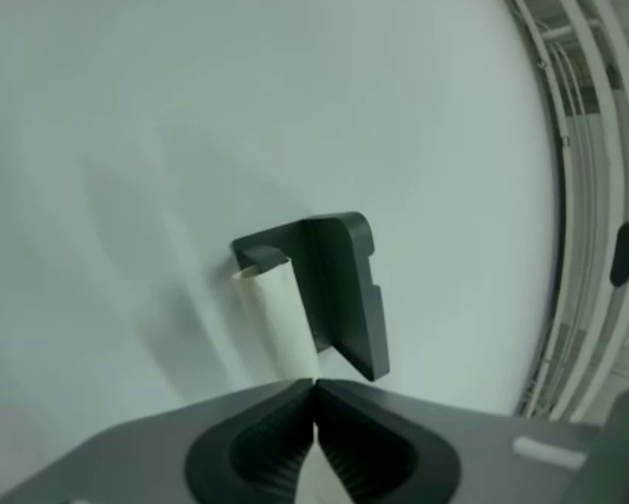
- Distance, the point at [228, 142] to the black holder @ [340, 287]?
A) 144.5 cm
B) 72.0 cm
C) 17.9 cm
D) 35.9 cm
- C
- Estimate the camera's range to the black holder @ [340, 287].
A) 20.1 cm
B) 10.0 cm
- A
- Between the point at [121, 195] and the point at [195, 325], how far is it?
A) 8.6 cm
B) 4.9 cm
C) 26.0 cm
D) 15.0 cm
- D
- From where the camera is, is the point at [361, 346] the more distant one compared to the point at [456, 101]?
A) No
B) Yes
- A
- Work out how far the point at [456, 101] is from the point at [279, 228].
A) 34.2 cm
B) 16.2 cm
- A
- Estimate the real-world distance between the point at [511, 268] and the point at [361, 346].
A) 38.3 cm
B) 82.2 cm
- A
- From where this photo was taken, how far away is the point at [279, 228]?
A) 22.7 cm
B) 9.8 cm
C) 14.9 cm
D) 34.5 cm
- A
